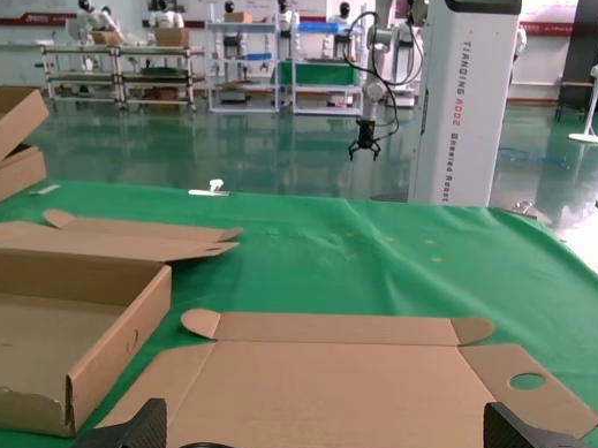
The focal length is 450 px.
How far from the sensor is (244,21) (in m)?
4.42

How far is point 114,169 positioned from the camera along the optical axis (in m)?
2.81

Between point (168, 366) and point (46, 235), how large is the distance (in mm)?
287

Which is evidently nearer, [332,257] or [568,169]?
[332,257]

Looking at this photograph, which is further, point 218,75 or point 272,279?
point 218,75

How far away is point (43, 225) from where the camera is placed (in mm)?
657

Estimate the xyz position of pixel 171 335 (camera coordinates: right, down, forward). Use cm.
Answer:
(-12.0, 10.5, 42.7)

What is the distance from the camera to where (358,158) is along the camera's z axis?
10.269 ft

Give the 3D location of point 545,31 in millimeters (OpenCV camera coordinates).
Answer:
(2493, -1947, 4473)

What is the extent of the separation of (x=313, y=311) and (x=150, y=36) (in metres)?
5.03

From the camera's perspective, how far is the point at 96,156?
307.2 centimetres

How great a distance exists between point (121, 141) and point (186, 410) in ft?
11.38

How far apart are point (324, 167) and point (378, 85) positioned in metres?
1.07

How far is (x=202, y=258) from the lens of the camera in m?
0.58

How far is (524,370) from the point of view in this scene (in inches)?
13.56

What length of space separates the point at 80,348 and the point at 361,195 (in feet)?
7.11

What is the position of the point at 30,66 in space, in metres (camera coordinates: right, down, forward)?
(-2.940, -1.732, 4.981)

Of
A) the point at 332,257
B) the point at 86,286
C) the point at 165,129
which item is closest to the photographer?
the point at 86,286

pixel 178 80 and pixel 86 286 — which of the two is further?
pixel 178 80

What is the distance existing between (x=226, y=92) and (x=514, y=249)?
4396 millimetres

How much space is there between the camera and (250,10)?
4759 millimetres

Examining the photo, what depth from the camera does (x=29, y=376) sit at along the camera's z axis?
37.6cm

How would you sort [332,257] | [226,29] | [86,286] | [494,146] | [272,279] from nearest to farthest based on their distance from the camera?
[86,286] < [272,279] < [332,257] < [494,146] < [226,29]
